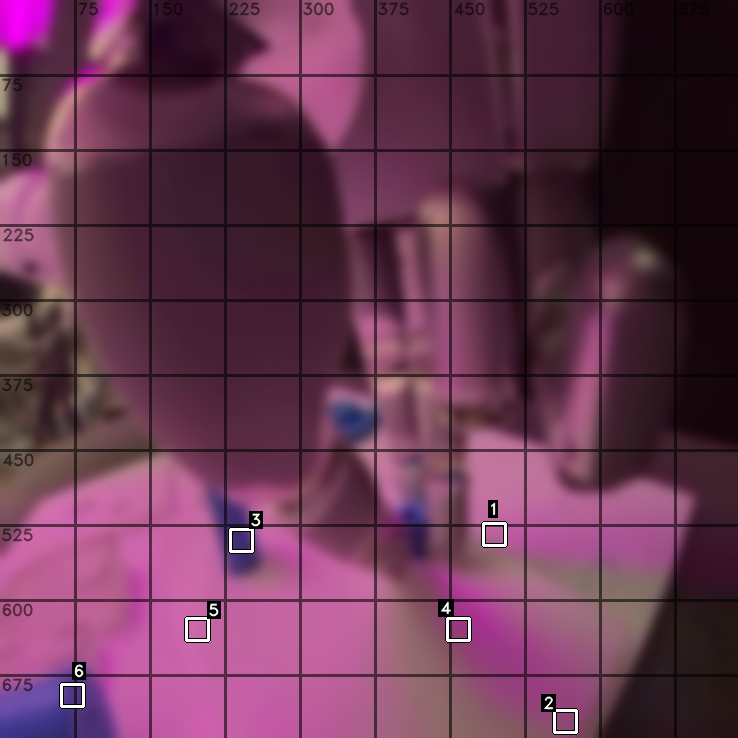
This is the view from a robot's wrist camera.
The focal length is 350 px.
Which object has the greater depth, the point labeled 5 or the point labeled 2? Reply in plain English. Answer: That's the point labeled 5.
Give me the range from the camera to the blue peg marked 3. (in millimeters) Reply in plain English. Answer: 126 mm from the camera.
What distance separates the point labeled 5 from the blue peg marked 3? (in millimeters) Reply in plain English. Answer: Roughly 37 mm.
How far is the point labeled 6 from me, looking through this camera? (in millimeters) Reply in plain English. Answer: The point labeled 6 sits about 51 mm away.
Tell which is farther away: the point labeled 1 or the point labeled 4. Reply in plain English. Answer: The point labeled 1 is further away.
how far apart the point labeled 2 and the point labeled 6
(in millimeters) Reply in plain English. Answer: It comes to 135 mm.
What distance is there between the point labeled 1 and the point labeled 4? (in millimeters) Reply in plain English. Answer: I'd say 60 mm.
